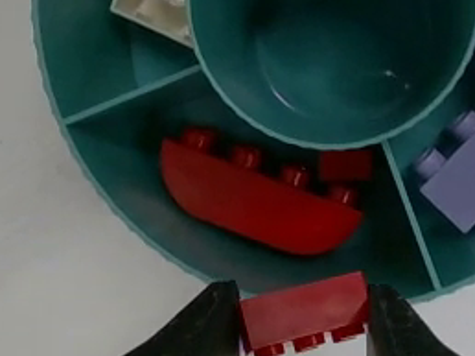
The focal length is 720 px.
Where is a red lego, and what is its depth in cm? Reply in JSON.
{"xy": [297, 316], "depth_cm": 13.4}
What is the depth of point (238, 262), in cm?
20.3
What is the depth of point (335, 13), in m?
0.24
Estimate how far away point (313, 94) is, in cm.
24.6
